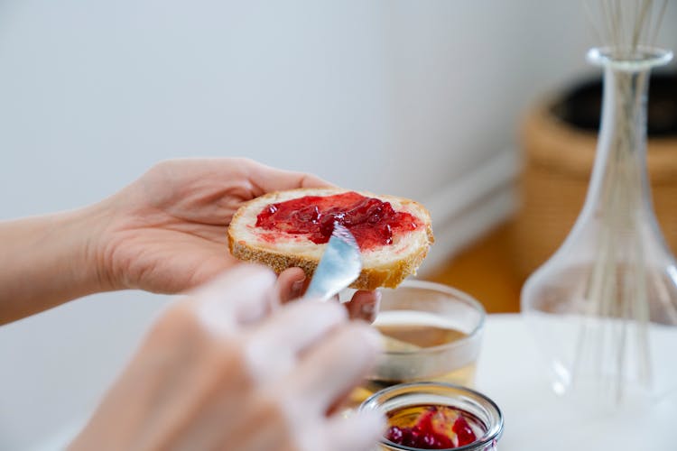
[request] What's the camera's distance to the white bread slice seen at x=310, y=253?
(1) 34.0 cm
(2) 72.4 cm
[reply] 2
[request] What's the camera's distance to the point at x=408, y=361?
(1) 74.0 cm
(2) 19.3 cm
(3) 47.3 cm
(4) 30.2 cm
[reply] 1
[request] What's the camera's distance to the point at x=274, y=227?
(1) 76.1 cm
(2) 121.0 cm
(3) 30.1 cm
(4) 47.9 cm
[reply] 1
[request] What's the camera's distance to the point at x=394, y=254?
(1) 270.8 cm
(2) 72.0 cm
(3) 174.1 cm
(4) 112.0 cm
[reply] 2
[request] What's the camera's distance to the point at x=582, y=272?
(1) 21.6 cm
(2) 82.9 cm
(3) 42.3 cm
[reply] 2
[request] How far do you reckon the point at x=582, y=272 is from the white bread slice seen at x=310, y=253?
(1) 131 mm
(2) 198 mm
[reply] 2
